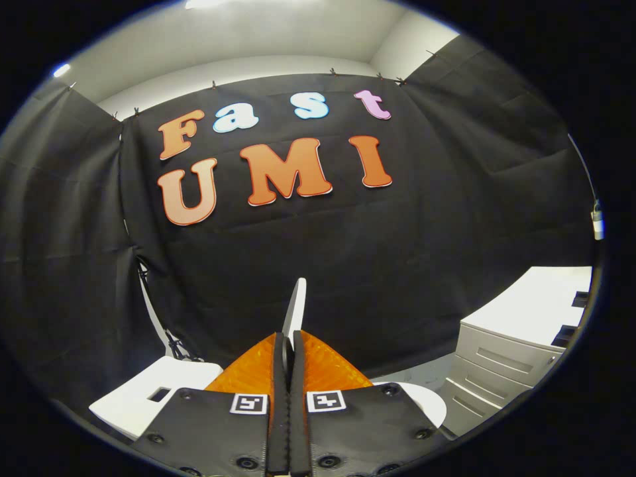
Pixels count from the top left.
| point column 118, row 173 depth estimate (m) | 0.81 |
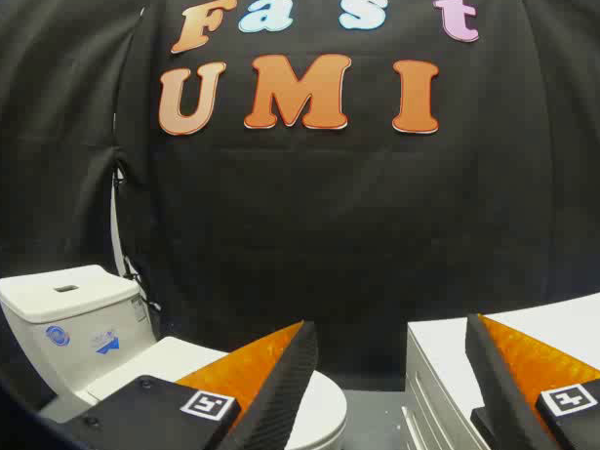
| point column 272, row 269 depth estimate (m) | 1.21 |
